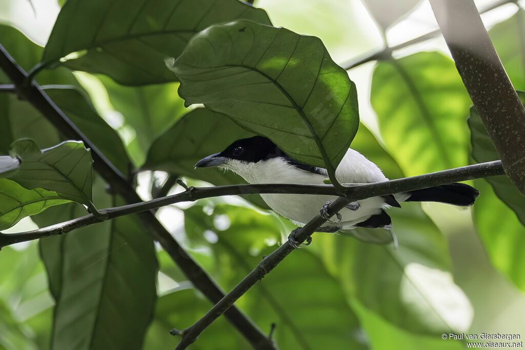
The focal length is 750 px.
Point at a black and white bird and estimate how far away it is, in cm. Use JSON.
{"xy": [306, 208], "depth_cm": 42.8}
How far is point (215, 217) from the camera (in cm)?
48.0
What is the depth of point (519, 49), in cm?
44.2
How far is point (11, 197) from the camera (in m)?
0.325
